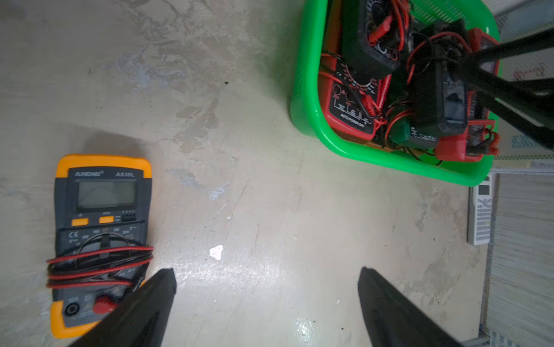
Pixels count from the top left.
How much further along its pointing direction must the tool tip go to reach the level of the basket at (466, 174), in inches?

8.2 in

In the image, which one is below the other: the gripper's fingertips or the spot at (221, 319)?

the spot at (221, 319)

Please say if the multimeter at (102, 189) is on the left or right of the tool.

left

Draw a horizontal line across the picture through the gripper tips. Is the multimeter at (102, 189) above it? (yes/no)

yes

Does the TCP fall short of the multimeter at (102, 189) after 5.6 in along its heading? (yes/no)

no

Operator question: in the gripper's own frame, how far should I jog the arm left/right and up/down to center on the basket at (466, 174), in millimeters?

316 mm right / 59 mm down

